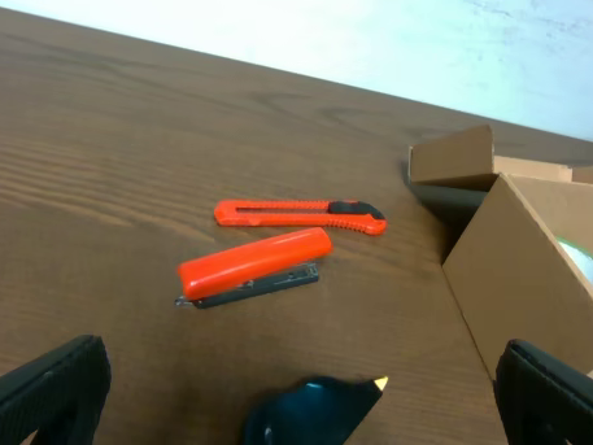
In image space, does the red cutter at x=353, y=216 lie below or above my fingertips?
above

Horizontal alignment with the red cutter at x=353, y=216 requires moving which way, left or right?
right

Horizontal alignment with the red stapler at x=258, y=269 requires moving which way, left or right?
left

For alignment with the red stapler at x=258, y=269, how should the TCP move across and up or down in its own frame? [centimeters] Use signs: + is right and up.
[-2.6, -8.0]

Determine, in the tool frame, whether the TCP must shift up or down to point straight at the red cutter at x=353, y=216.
down

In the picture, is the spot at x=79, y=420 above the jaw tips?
no

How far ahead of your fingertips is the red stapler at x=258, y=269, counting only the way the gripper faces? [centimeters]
15.6

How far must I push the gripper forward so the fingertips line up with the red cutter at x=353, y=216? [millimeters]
253

